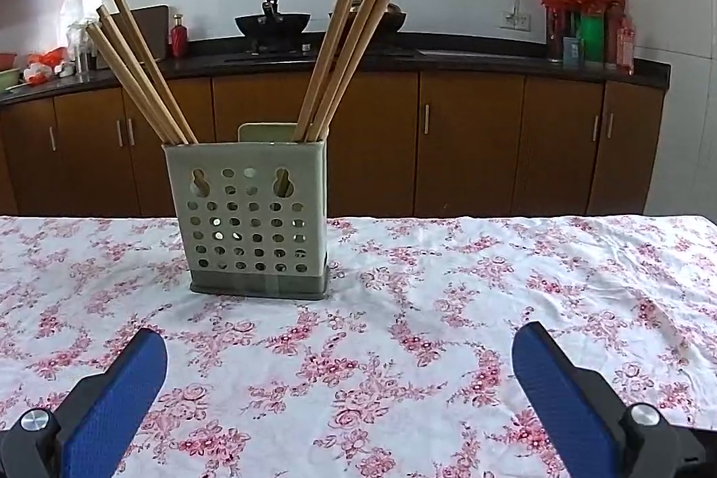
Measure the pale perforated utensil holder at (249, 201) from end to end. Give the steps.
True size ≈ 15.5 cm
Edges: (244, 124), (247, 295)
Size in the image = √((247 - 244)² + (295 - 124)²) = 171 px
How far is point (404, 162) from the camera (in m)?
1.558
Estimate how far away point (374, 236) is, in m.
0.479
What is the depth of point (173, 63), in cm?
162.9
